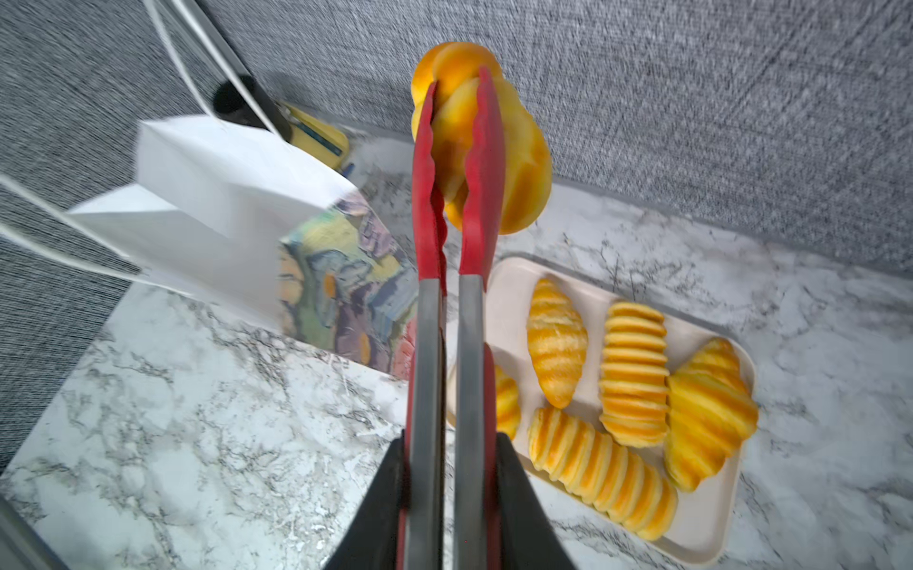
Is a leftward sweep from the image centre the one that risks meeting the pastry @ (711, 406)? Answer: No.
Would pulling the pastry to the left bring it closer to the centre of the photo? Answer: Yes.
